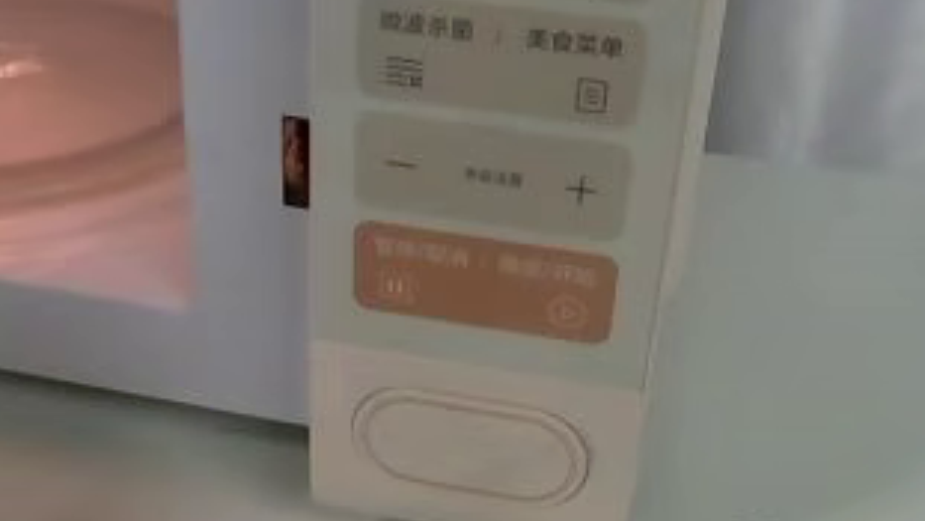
- sensor-to-button distance: 28.1 cm
- the button actual length: 5.7 cm
